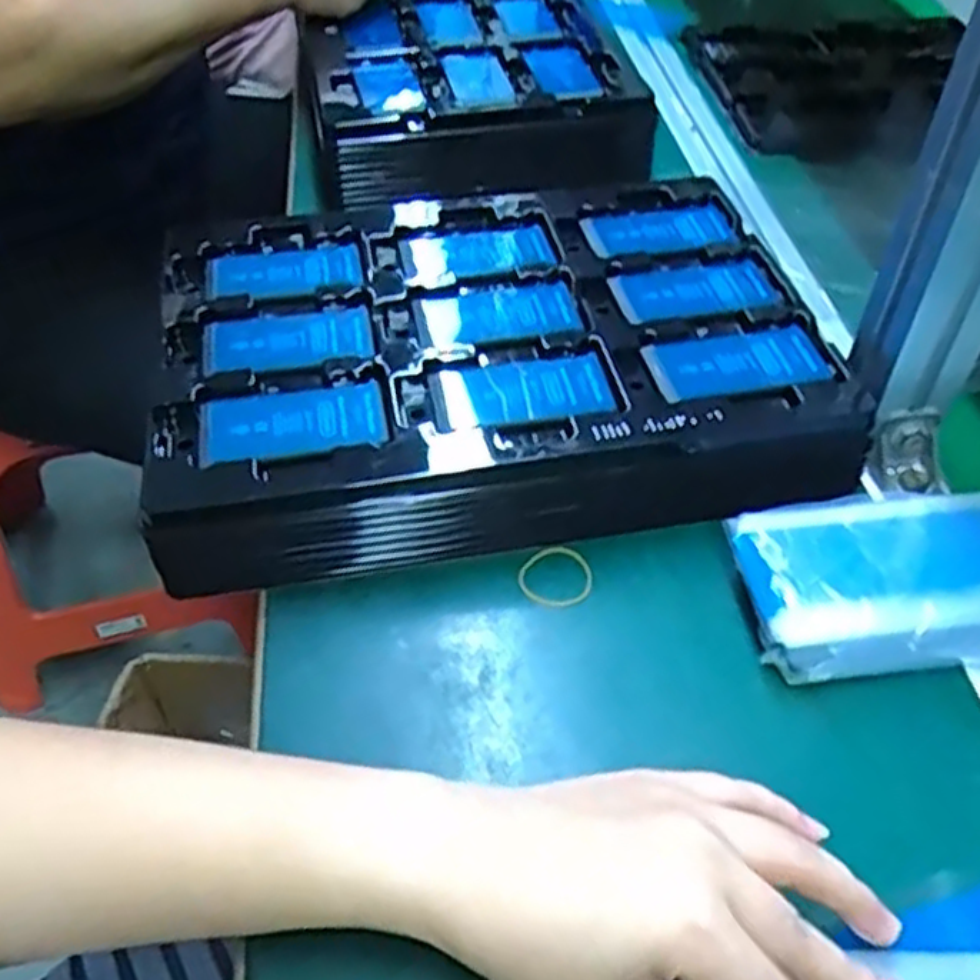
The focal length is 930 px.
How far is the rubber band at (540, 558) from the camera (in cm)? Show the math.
Edge pixels: (517, 577), (592, 577)
Physical size ~ 3.5 cm
Size in pixels = 592 - 517 = 75 px
Depth = focal length * physical size / size in pixels = 930 * 3.5 / 75 = 43.4 cm
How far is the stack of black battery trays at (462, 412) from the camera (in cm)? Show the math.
Edge pixels: (142, 503), (873, 402)
Physical size ~ 39.4 cm
Size in pixels = sqrt((873 - 142)**2 + (503 - 402)**2) = 738 px
Depth = focal length * physical size / size in pixels = 930 * 39.4 / 738 = 49.7 cm
